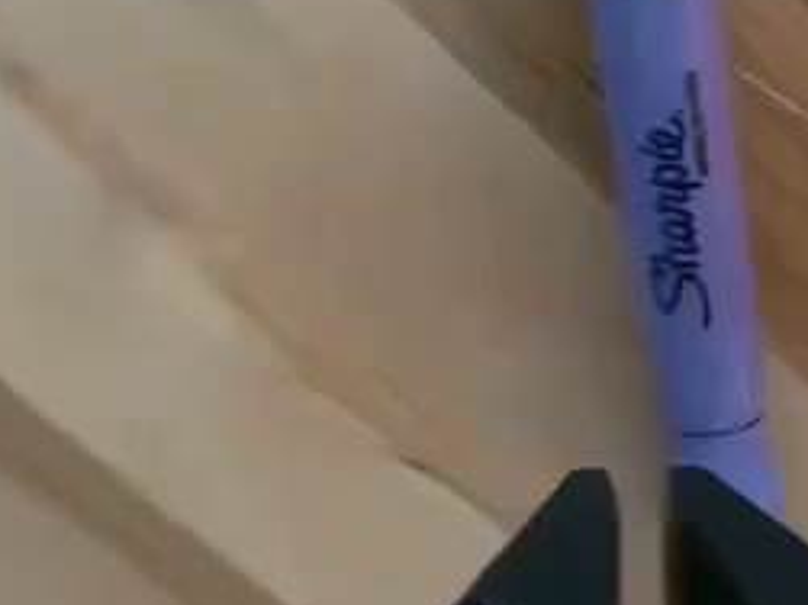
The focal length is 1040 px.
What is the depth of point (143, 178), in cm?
16.4
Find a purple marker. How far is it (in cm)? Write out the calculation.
Location: (645, 40)
Edge pixels: (616, 139), (730, 123)
Size in the image = √((730 − 616)² + (139 − 123)²) = 115 px
Real size ≈ 1.7 cm
Depth = focal length × real size / size in the image = 1040 × 1.7 / 115 = 15.4 cm
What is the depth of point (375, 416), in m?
0.175
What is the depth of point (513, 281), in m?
0.168
